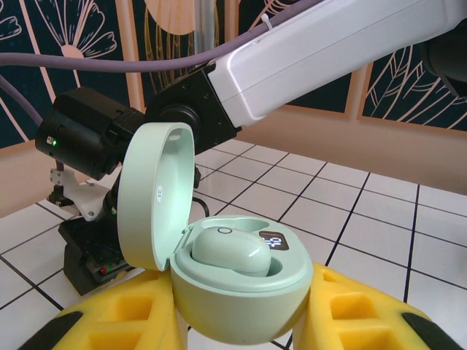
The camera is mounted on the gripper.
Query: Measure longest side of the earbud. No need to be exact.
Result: 0.02 m
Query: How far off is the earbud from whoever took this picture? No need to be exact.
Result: 0.07 m
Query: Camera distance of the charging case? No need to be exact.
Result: 0.06 m
